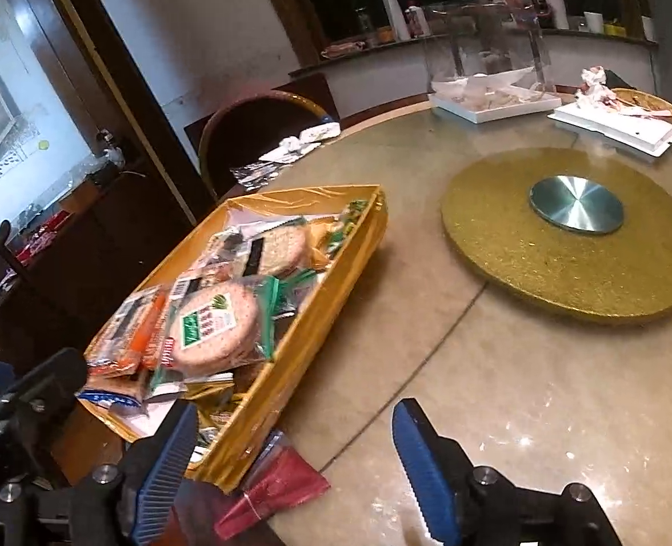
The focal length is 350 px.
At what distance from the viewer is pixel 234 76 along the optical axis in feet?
4.907

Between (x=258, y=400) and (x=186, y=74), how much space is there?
184.2 centimetres

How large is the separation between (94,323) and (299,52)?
1419 mm

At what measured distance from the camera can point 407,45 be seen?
1328mm

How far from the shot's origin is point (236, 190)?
2.349 ft

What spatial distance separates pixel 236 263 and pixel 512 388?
25.6 cm

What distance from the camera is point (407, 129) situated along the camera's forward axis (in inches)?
26.10

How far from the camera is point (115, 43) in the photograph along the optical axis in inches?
45.28

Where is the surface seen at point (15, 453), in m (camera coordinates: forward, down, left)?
(0.055, 0.046, 0.085)

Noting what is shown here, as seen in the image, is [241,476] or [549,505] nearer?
[549,505]

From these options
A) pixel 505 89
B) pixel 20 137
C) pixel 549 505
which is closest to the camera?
pixel 549 505

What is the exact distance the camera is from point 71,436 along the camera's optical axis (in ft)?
2.152

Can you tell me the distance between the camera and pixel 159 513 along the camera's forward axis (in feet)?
0.217

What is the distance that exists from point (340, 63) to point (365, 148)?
3.457ft

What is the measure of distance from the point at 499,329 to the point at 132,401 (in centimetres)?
31.6

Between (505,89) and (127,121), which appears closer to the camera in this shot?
(505,89)

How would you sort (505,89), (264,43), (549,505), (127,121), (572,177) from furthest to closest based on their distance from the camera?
(264,43) > (127,121) > (505,89) > (572,177) > (549,505)

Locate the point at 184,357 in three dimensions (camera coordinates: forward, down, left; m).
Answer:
(0.219, 0.057, 0.103)

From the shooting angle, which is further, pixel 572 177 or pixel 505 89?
pixel 505 89

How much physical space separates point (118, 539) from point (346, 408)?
0.736ft

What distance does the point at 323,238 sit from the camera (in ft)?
1.121

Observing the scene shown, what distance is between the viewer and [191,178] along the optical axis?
5.259 ft

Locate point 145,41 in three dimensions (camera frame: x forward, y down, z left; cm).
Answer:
(133.7, -125.0, 91.9)
